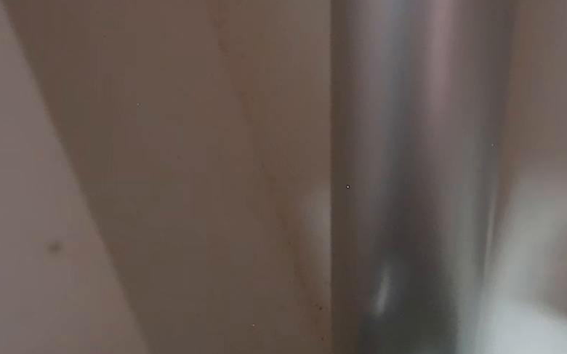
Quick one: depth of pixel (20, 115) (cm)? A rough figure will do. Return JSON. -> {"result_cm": 8}
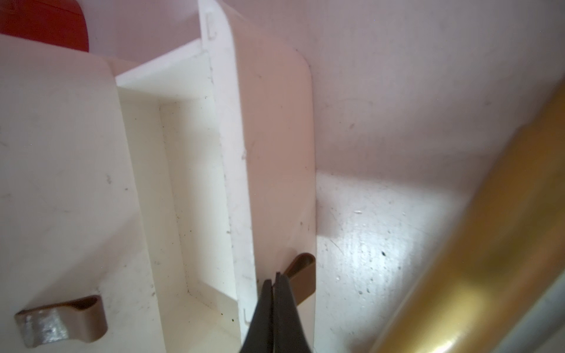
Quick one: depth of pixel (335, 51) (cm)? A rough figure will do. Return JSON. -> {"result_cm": 12}
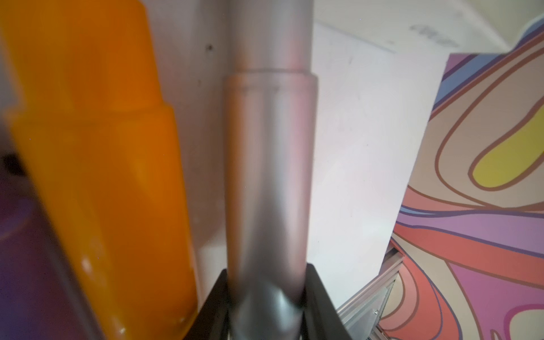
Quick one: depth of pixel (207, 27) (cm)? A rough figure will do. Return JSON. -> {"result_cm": 6}
